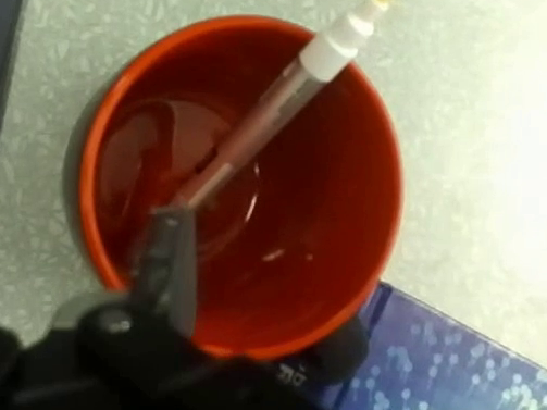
### distance from camera to pixel (112, 172)?
10.2 inches.

### So how far is pixel (9, 260) from the marker at (287, 90)?
4.6 inches.

### How much distance separates the camera from pixel (314, 373)?
9.9 inches.

### Depth reading at the marker at (287, 90)?
8.1 inches.

### Range to pixel (189, 170)?
10.5 inches.

